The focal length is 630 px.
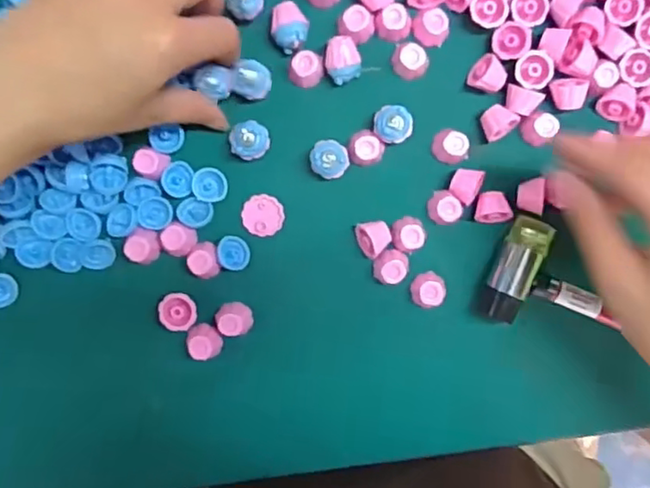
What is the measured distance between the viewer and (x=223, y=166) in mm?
359

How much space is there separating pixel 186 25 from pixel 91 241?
0.457ft

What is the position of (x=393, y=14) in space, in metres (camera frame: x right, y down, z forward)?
(0.038, -0.126, 0.342)

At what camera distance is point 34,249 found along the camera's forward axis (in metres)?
0.363

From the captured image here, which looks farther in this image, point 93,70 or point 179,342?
point 179,342

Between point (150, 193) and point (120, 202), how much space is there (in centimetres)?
1.7

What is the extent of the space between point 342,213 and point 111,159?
0.133m

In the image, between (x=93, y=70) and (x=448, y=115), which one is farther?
(x=448, y=115)

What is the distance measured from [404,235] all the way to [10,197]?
220 mm

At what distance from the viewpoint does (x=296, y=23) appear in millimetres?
343

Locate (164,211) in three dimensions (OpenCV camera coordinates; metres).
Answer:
(-0.091, -0.018, 0.362)

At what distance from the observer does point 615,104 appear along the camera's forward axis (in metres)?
0.345

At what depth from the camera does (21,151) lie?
269 mm

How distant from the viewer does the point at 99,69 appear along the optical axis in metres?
0.278

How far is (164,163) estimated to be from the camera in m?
0.357

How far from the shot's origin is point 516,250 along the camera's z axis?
1.142ft

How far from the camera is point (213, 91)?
34.3cm

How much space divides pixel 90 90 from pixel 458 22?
0.656ft

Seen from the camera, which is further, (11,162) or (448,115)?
(448,115)

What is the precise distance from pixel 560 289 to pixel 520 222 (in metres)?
0.044

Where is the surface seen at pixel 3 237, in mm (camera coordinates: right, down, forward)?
(-179, -4, 359)
